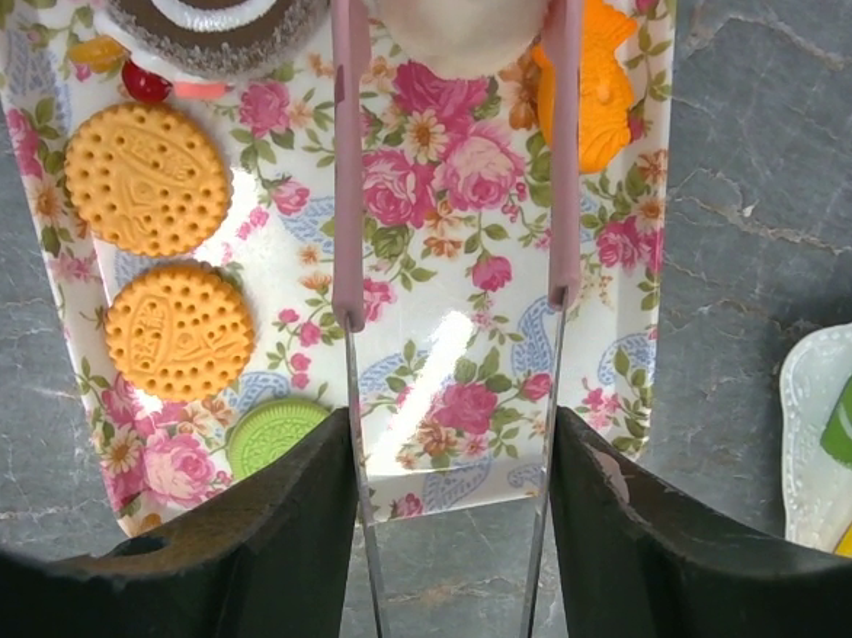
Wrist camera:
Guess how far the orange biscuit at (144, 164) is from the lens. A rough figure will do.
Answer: 19 cm.
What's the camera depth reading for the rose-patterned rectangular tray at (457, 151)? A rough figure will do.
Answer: 23 cm.
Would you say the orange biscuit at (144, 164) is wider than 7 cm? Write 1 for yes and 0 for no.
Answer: 0
